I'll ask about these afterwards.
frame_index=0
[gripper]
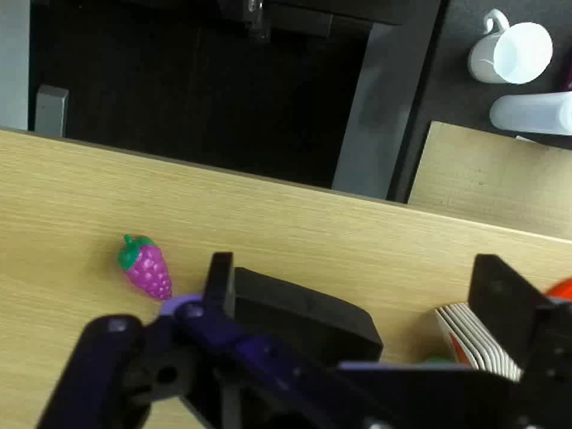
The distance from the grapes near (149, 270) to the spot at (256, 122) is 0.85 m.
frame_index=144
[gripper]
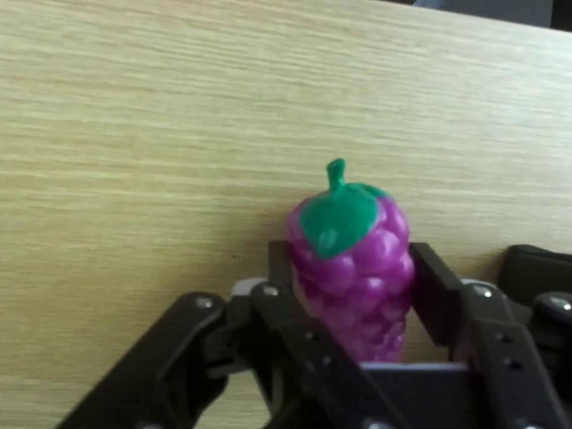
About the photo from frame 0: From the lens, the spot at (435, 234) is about 0.48 m away.
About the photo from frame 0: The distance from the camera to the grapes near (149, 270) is 0.43 m.
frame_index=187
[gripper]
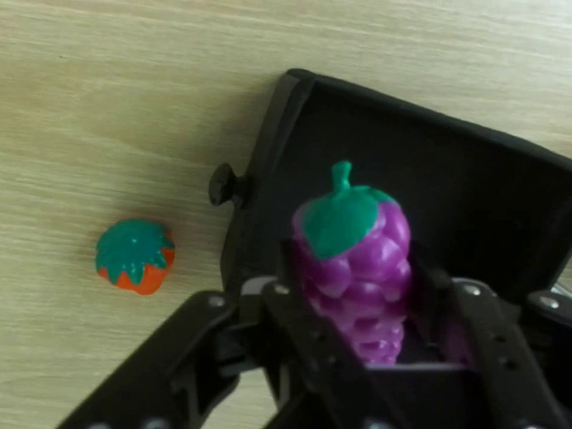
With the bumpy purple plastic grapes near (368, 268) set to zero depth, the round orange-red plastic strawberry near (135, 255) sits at 0.10 m.
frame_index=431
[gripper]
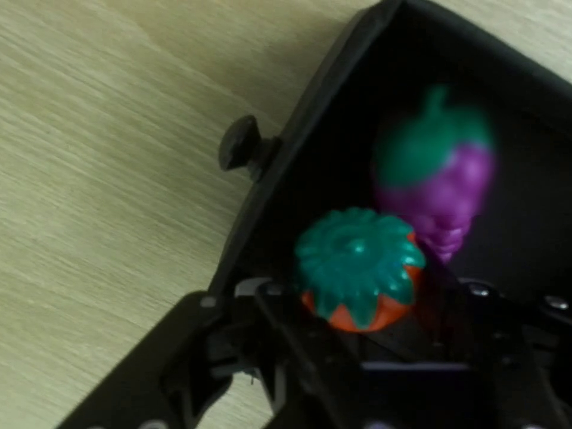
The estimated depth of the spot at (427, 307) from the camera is 0.15 m.
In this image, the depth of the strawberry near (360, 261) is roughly 0.14 m.
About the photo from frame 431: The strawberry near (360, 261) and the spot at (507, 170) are 0.09 m apart.
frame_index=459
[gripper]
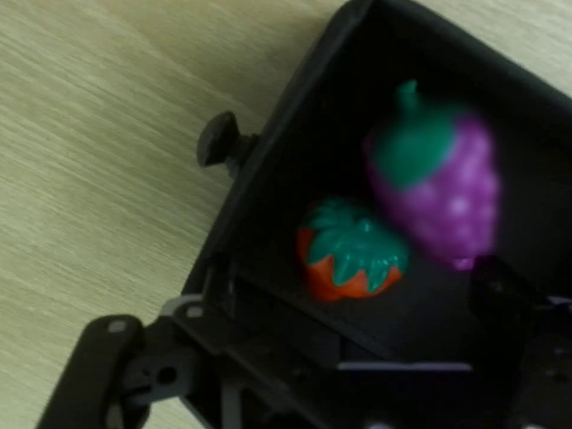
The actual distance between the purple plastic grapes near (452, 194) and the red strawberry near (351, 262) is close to 0.05 m.
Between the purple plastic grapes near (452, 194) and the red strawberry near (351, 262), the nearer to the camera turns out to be the purple plastic grapes.
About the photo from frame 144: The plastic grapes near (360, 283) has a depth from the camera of 0.14 m.
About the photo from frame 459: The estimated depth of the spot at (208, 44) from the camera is 0.19 m.
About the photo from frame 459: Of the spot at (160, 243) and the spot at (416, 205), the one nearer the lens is the spot at (416, 205).
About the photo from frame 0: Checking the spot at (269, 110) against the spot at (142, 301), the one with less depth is the spot at (142, 301).
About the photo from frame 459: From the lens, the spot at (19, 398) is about 0.28 m away.
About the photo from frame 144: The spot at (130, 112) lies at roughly 0.16 m from the camera.
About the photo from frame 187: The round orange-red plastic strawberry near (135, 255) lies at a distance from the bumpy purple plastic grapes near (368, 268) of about 0.15 m.
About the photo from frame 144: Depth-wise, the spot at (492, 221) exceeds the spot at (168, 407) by 0.11 m.
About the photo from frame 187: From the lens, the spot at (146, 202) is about 0.27 m away.
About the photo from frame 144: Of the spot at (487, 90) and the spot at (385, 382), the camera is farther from the spot at (487, 90).
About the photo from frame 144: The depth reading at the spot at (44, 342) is 0.16 m.
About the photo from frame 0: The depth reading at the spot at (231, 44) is 1.16 m.
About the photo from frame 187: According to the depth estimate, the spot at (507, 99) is 0.27 m from the camera.
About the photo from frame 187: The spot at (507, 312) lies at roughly 0.12 m from the camera.
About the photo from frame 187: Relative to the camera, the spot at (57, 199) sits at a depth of 0.26 m.
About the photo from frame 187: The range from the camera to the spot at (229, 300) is 0.12 m.
